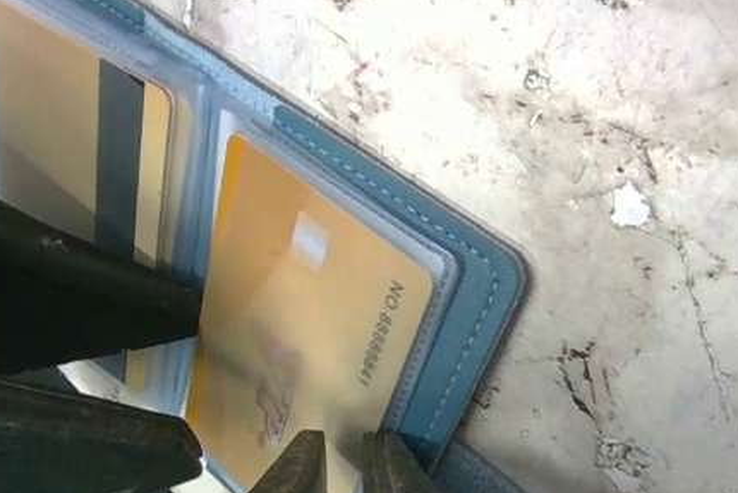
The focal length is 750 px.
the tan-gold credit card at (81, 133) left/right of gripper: left
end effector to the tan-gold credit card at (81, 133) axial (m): 0.072
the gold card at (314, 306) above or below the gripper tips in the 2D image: above
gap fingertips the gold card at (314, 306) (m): 0.028
